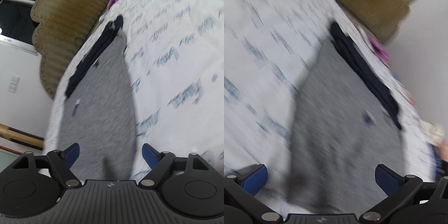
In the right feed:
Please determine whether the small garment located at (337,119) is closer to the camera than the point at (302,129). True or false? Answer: False
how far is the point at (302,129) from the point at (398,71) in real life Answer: 225.6 centimetres
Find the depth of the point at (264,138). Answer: 14.3 centimetres
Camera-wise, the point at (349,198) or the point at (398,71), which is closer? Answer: The point at (349,198)
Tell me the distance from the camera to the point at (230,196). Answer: 6.6 centimetres
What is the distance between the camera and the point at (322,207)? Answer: 15.9 centimetres
